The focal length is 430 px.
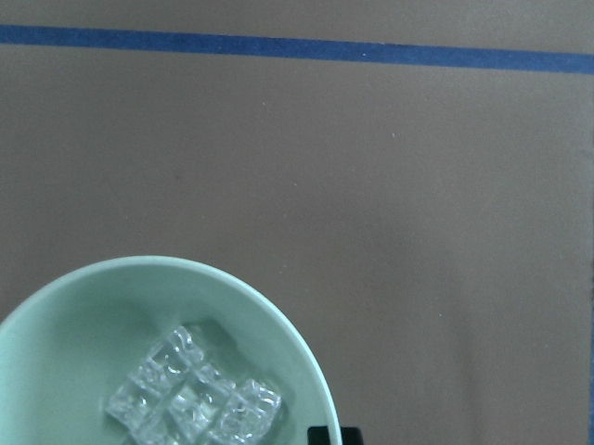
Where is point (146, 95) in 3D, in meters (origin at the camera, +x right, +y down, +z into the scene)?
(-0.074, -0.061, 0.210)

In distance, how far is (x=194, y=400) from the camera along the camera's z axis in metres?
0.181

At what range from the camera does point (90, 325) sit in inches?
6.86

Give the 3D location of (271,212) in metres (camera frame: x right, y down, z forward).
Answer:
(-0.013, -0.004, 0.202)

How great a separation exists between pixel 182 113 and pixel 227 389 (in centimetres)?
12.9

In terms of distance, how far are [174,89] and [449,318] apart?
169mm

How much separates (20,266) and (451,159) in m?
0.210

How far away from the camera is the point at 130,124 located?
0.685 ft

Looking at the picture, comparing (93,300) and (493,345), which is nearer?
(93,300)

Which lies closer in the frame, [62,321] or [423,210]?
[62,321]

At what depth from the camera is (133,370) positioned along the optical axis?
0.184 meters

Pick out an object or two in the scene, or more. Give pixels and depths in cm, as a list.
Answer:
- bowl [83,314]: 17.1 cm

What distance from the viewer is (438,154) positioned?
0.201 metres

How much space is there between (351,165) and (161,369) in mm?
124

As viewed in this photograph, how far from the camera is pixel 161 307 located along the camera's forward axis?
179mm

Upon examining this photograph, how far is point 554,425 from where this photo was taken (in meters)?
0.188

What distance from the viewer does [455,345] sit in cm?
19.3
